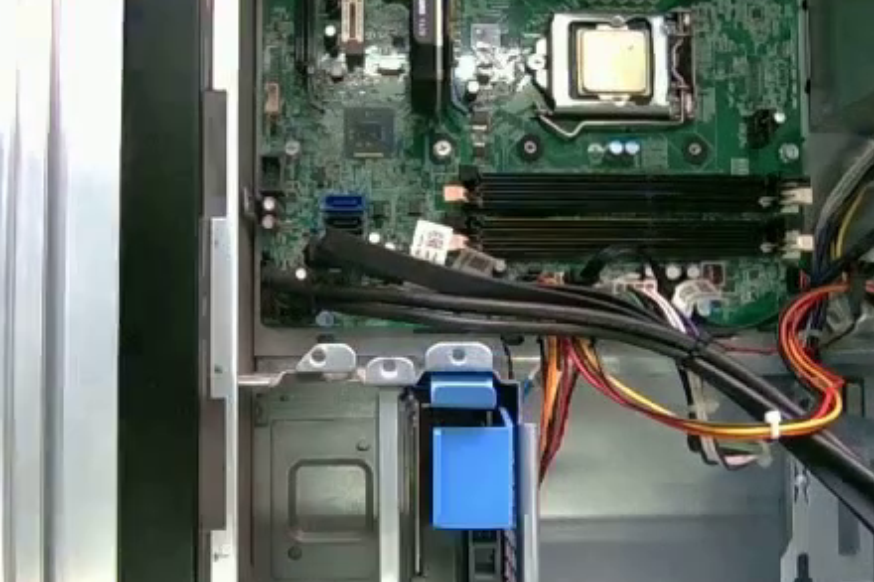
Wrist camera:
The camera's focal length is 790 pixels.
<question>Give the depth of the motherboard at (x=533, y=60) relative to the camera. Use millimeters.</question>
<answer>Approx. 350 mm.</answer>
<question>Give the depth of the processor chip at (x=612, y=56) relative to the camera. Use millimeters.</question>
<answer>Approx. 348 mm.</answer>
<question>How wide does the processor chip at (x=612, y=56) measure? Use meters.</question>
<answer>Approx. 0.03 m.</answer>
